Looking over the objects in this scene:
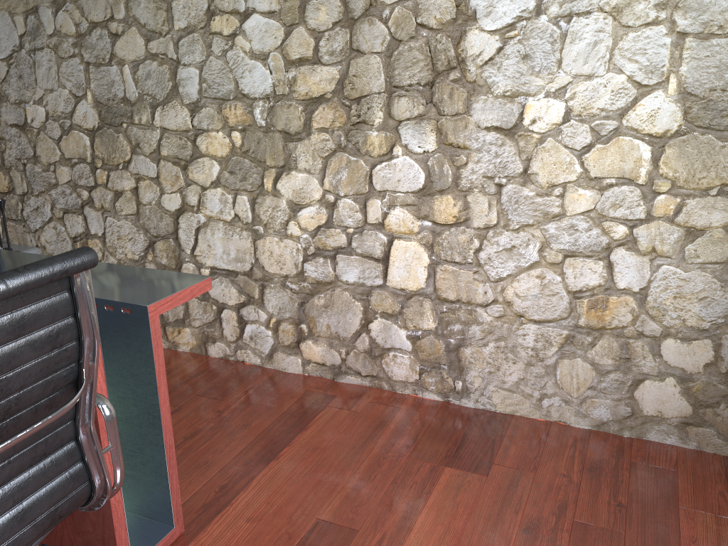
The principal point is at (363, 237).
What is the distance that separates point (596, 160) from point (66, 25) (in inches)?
96.2

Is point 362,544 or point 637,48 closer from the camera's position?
point 362,544

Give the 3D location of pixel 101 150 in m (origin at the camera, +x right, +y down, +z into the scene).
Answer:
(-1.27, -0.42, 3.05)

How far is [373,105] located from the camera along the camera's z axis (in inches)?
94.8

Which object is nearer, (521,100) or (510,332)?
(521,100)

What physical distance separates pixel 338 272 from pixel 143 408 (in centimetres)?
108

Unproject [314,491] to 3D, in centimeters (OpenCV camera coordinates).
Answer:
(-16, 83, 205)

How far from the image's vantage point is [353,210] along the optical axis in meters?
2.55

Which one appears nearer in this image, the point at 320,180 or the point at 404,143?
the point at 404,143

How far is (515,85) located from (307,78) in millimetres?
821

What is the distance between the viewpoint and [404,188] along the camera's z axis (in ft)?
8.01

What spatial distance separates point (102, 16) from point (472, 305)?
2092 mm

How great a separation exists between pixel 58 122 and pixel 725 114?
290 centimetres

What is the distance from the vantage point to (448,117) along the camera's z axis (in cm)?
230

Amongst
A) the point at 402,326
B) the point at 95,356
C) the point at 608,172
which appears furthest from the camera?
the point at 402,326

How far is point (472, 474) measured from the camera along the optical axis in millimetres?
2111

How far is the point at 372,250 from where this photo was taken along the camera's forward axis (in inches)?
101

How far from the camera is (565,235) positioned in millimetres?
2225

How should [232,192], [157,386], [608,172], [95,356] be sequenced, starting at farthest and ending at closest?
[232,192] → [608,172] → [157,386] → [95,356]

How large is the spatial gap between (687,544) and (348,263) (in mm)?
1502

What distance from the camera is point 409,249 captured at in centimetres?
248

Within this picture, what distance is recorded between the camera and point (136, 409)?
1780 mm

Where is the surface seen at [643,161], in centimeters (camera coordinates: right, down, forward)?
(92, -25, 206)
